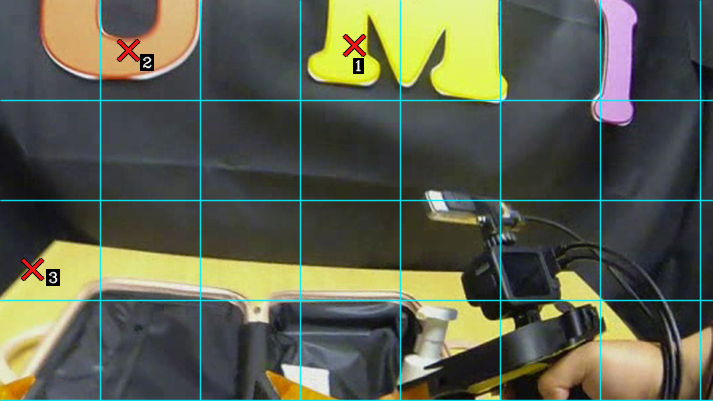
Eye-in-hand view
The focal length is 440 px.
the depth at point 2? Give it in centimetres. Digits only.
50.7
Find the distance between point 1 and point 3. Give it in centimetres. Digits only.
60.9
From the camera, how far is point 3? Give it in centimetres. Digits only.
48.1
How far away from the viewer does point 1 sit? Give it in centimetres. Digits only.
58.5
